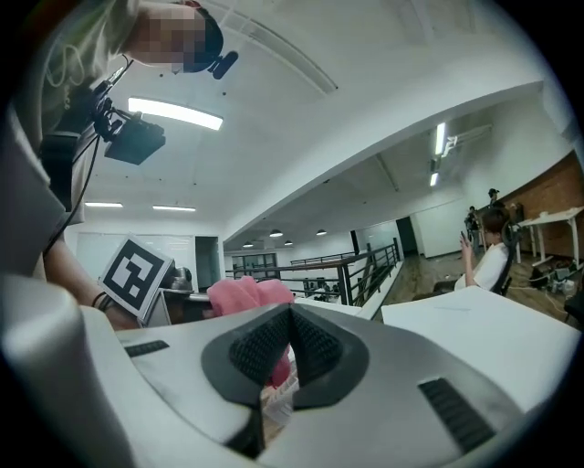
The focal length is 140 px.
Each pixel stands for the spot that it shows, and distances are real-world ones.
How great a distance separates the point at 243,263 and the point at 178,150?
5.281 m

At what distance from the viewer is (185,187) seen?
3.485 meters

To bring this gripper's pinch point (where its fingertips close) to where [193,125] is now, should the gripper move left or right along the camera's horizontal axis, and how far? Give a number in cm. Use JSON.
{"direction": "left", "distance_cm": 177.2}

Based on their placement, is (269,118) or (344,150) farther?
(269,118)

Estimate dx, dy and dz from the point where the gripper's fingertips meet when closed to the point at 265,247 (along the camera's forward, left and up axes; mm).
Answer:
(6680, 1330, -696)

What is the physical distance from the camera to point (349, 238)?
5.759 m

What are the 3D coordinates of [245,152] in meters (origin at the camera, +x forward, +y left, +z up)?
(2.750, 1.028, 1.799)

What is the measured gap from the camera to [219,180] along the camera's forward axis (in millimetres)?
3559

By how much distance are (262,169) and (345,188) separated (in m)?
3.050

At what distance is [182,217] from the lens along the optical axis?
3988 mm

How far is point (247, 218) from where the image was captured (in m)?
3.276

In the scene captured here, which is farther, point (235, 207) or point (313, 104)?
point (235, 207)

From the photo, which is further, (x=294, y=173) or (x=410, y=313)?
(x=294, y=173)

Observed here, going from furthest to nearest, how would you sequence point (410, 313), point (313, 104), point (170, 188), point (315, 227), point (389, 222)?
point (315, 227)
point (389, 222)
point (170, 188)
point (313, 104)
point (410, 313)

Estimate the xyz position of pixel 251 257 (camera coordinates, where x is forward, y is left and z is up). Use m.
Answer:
(6.439, 1.950, -1.208)

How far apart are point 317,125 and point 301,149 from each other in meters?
0.426

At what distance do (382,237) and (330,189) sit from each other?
290.7 centimetres

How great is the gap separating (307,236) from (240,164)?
4.697 metres

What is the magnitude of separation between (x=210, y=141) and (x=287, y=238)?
567.2 cm

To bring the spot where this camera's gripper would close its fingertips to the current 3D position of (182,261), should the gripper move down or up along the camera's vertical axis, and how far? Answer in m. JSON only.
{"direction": "down", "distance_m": 0.947}

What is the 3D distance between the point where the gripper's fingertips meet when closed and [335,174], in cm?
188.3

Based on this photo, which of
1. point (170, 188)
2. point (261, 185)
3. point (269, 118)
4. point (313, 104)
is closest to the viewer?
point (313, 104)

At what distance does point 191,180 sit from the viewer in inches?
127.99

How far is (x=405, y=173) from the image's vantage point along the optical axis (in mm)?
3671

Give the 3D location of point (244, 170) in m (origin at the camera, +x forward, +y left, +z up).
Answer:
(3.341, 1.256, 1.631)

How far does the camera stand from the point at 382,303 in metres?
1.981

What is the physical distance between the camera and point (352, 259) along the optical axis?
68.86 inches
